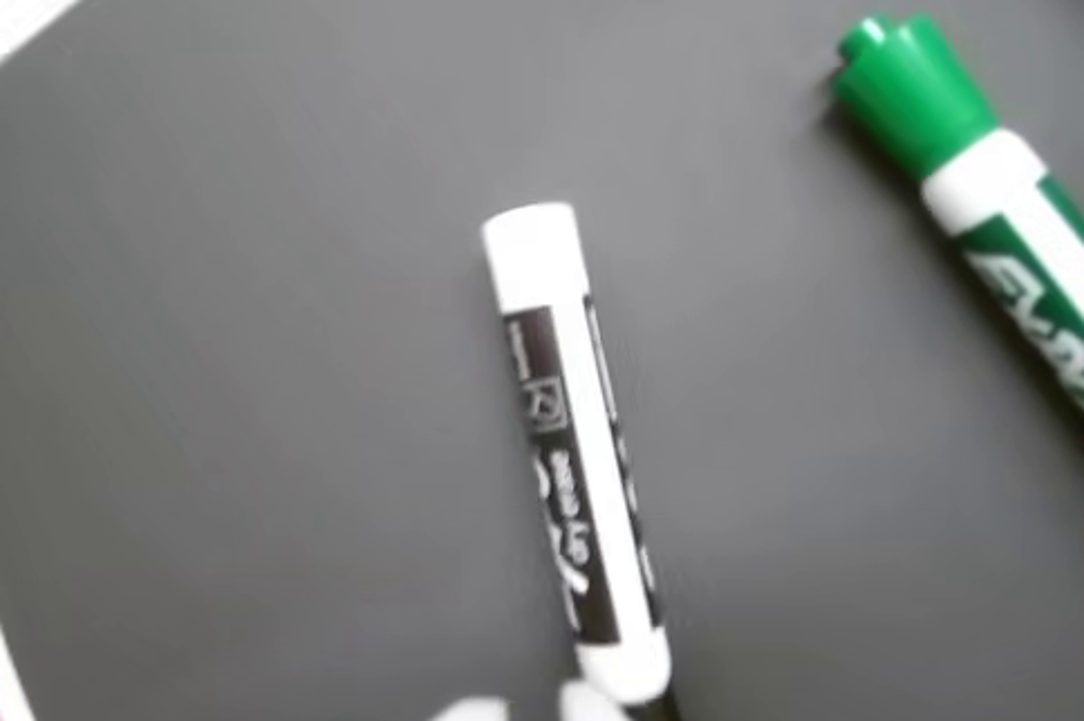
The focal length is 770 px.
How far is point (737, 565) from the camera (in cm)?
15.2
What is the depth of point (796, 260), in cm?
15.1
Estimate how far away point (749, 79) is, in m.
0.155
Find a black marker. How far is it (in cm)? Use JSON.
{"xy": [574, 453], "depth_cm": 14.6}
